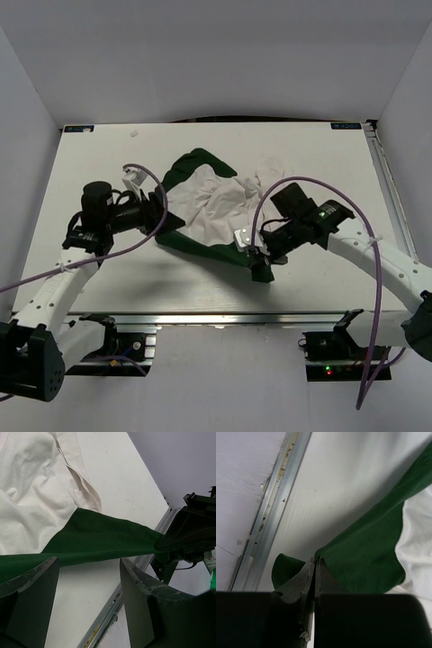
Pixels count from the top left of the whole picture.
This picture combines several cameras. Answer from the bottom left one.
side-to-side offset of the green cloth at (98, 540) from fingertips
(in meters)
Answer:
0.011 m to the right
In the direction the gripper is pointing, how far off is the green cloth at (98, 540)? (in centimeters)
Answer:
14.1 cm
